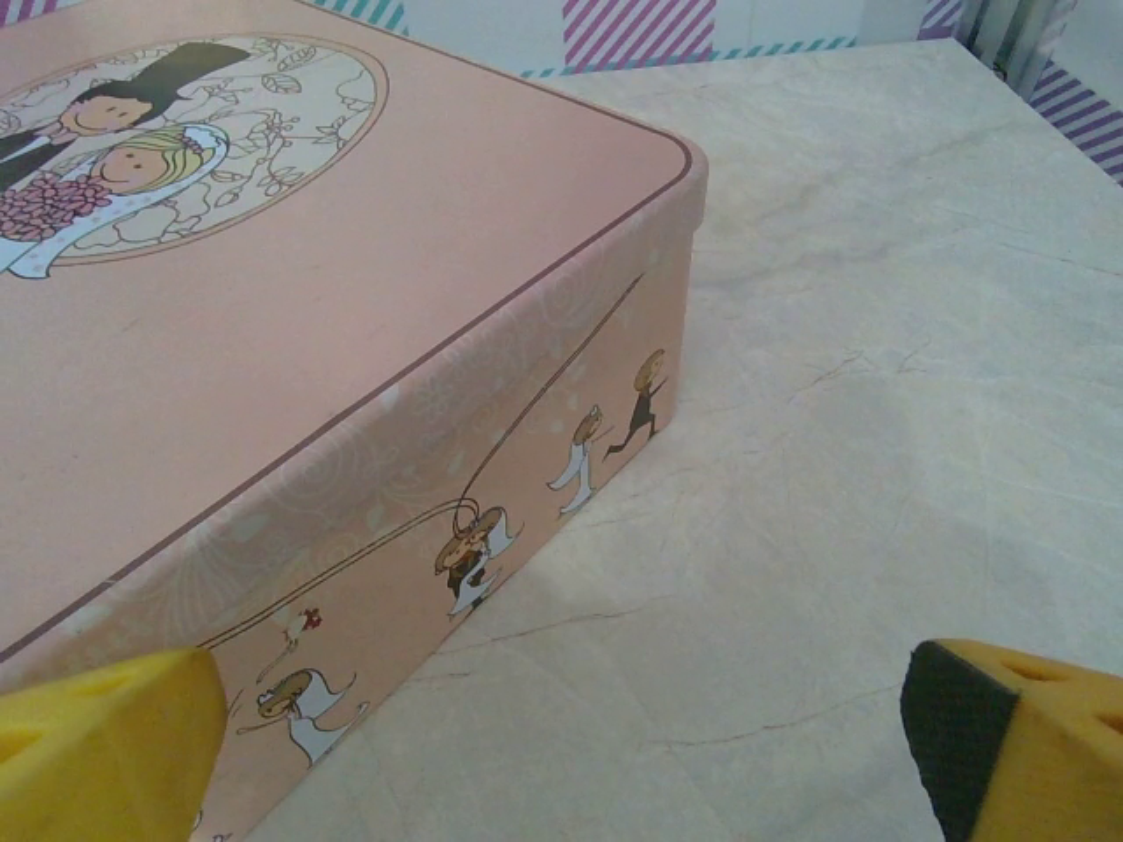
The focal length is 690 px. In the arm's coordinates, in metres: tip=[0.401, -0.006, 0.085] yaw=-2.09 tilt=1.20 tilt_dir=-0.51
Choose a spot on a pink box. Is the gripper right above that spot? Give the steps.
Pink box: pixel (344, 285)
Where the gripper would land: (579, 815)
Error right in the picture: about -0.039 m
Error up in the picture: about 0.071 m
Picture right, in the arm's axes = (cos(yaw), sin(yaw)) = (cos(-2.09), sin(-2.09)) = (-0.496, -0.868)
Picture up, in the arm's axes = (-sin(yaw), cos(yaw)) = (0.868, -0.496)
Move = error right * picture right + error up * picture up = -0.039 * (-0.496, -0.868) + 0.071 * (0.868, -0.496) = (0.081, -0.001) m
Target = tip + move = (0.401, -0.006) + (0.081, -0.001) = (0.482, -0.007) m
Length of the move = sqrt(0.081^2 + (-0.001)^2) = 0.081 m
Lined up (within 0.02 m)? 0.081 >= 0.02, so no
